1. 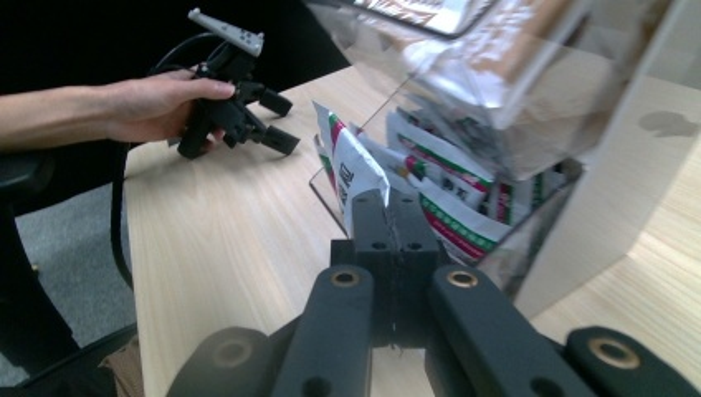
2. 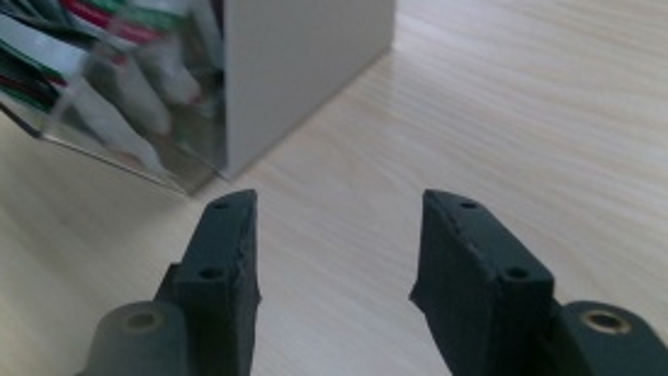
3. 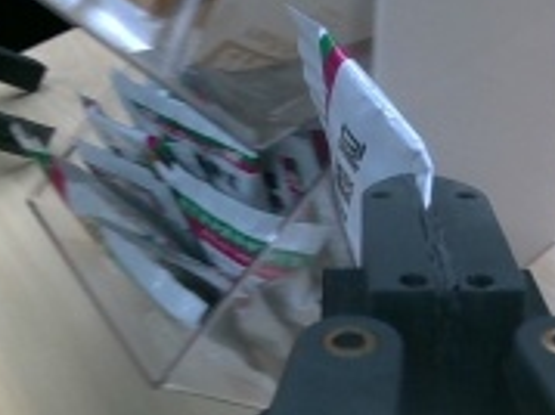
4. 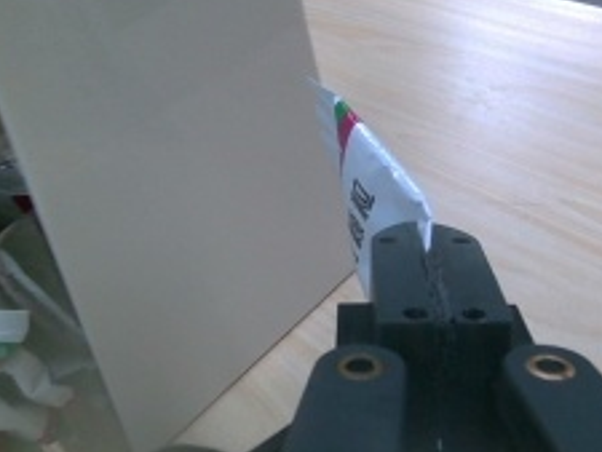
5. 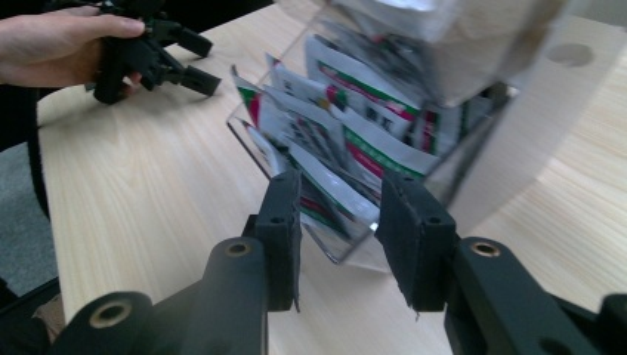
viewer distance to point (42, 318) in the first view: 429 mm
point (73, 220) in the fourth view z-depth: 163 mm
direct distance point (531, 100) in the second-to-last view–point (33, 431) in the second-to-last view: 292 mm
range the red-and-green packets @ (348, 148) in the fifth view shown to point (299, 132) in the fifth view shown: 33 mm
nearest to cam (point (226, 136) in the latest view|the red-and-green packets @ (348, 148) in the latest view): the red-and-green packets @ (348, 148) in the latest view
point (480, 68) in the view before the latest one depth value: 358 mm
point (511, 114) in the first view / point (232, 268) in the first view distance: 260 mm
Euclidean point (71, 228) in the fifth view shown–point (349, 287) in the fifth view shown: 241 mm
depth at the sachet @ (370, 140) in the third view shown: 126 mm
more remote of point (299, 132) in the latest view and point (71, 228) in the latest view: point (71, 228) in the latest view
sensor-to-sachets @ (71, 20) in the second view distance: 191 mm
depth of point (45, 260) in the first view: 1530 mm
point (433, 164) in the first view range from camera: 191 mm
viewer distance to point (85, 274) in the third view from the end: 370 mm
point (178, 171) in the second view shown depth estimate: 230 mm
